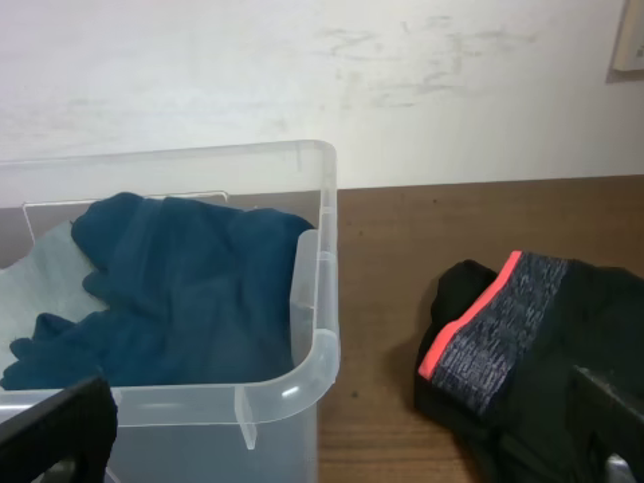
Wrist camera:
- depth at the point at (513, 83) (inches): 21.9
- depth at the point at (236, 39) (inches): 21.2
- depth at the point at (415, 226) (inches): 20.5
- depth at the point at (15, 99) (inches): 22.9
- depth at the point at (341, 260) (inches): 18.2
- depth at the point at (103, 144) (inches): 24.0
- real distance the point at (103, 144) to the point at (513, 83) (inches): 22.0
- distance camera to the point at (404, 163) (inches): 24.1
